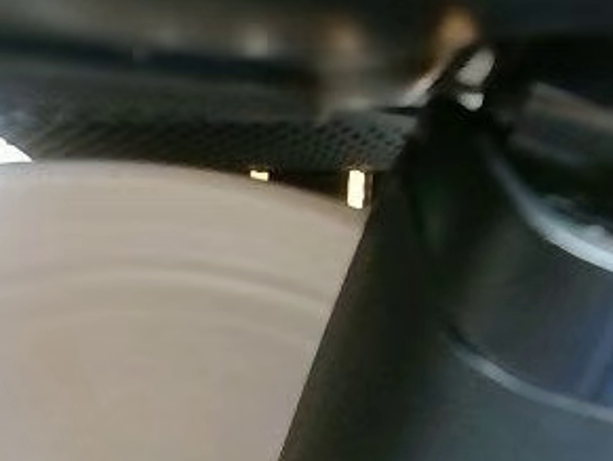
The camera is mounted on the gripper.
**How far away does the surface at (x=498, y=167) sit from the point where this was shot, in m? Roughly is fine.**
0.05 m

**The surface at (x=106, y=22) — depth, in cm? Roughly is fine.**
5 cm

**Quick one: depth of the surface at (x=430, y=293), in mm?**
55 mm

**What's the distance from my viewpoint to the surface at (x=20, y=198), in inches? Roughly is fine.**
4 in

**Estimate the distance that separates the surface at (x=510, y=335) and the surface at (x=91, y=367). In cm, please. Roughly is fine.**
9 cm

